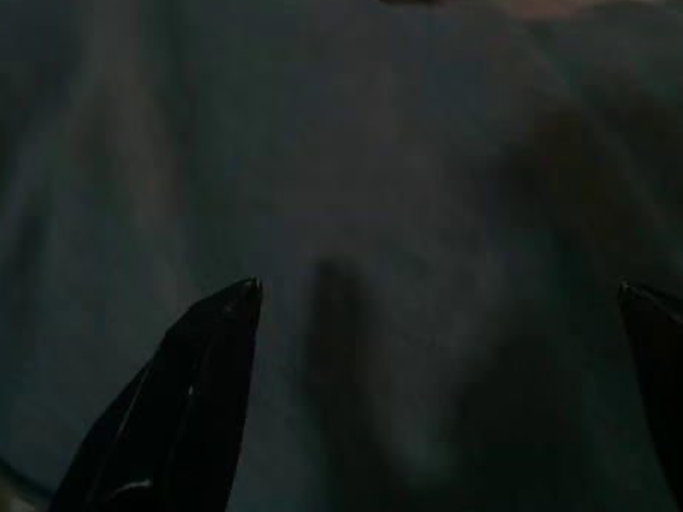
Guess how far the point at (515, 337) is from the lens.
138 mm

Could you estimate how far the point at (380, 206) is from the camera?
155 mm

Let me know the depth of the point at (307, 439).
139 mm

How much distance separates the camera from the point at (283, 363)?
143 mm

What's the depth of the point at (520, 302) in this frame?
140 mm

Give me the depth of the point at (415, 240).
151 mm

